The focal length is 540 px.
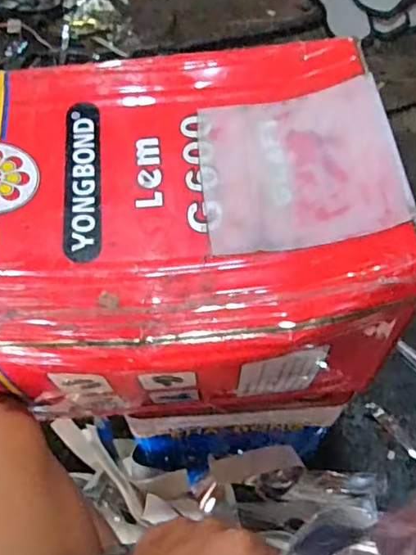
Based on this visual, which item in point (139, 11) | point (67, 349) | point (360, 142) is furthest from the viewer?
point (139, 11)

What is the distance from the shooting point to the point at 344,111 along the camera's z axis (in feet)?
1.32

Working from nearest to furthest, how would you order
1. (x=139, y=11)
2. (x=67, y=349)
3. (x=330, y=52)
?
(x=67, y=349), (x=330, y=52), (x=139, y=11)

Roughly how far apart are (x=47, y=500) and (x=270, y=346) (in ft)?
0.65

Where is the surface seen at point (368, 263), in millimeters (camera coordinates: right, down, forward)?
(101, -9, 347)

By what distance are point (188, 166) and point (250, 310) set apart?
0.411 ft

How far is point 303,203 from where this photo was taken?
383 millimetres

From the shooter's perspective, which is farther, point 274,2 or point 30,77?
point 274,2

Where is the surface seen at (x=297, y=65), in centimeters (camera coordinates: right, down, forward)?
(7.0, -16.7, 43.0)

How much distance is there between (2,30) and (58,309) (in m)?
1.11

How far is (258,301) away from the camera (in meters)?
0.35

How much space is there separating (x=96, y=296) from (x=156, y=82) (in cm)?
19.0

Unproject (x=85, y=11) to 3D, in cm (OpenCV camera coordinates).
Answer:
(-28.9, -62.7, 126.9)

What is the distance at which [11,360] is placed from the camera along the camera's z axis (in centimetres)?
34.8

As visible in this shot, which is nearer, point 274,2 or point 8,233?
point 8,233

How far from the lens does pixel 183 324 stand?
350mm

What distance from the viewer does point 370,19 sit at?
122.8 centimetres

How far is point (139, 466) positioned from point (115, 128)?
421 millimetres

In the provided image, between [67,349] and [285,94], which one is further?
[285,94]

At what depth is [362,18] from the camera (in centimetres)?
123.2

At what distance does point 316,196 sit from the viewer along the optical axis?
15.02 inches

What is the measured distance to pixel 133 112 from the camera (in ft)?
1.39

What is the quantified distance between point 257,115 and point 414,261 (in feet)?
0.55
